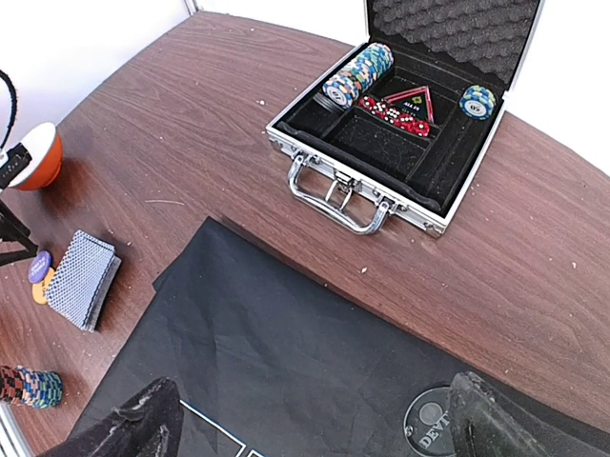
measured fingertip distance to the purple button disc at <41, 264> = 409 millimeters
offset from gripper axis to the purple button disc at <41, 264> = left 344 millimeters, down 82 millimeters
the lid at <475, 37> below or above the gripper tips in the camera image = above
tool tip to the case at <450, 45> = 393 millimeters
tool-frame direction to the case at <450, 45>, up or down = up
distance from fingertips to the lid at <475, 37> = 379 millimeters
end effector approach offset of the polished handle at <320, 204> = 226 millimeters
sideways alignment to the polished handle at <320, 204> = right 9 millimeters
